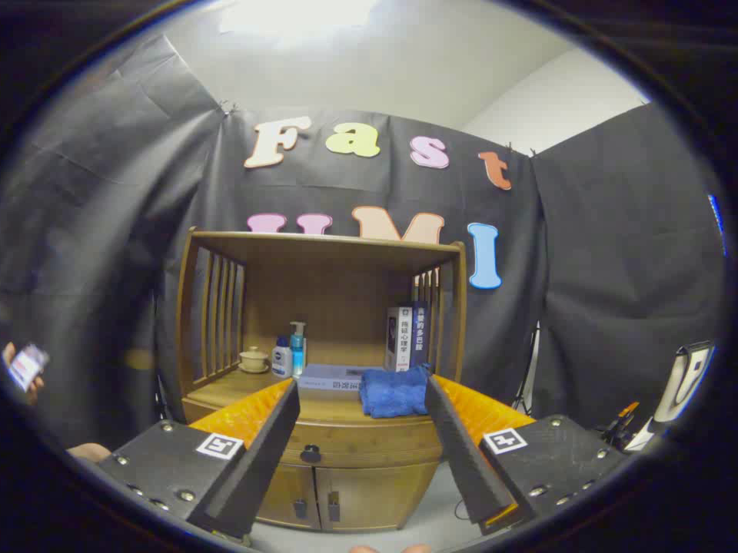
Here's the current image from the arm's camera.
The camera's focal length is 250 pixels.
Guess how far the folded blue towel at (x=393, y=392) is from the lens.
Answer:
Roughly 431mm
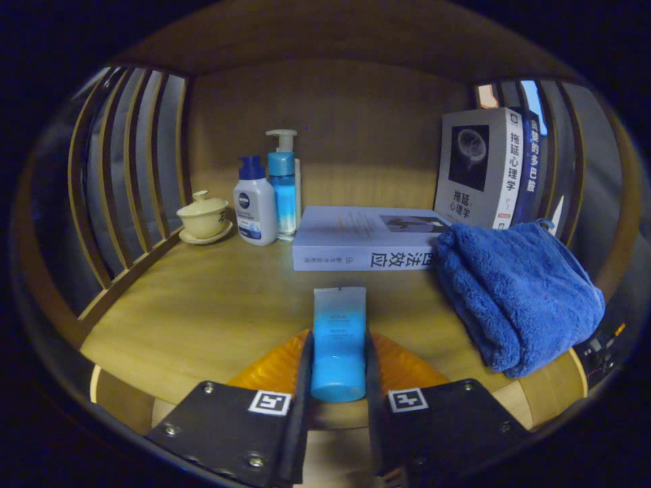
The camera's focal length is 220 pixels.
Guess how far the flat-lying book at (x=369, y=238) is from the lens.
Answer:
Roughly 248mm
